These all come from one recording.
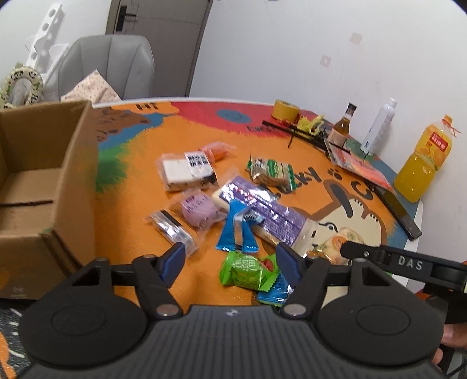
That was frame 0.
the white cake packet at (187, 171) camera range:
27.0 cm.
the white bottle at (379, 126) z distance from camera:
59.7 cm.
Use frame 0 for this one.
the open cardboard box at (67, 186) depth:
11.5 cm.
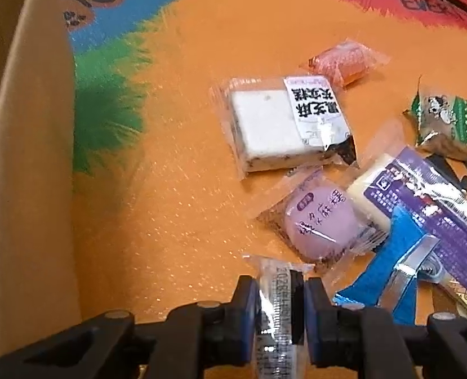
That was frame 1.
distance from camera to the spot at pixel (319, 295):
12.4 cm.
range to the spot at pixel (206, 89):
26.5 cm.
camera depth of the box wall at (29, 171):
12.8 cm.
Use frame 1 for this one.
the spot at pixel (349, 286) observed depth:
19.8 cm.
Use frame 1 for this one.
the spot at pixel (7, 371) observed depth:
6.7 cm.
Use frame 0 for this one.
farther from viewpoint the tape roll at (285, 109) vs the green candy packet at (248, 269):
The tape roll.
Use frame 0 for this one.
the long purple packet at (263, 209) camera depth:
24.3 cm.
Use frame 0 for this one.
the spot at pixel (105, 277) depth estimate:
7.3 cm.
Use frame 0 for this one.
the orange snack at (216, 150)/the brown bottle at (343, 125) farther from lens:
The brown bottle.
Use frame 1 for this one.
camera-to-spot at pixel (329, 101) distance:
23.4 cm.
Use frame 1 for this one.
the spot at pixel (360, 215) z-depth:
20.8 cm.
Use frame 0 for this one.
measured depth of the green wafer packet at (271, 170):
33.2 cm.
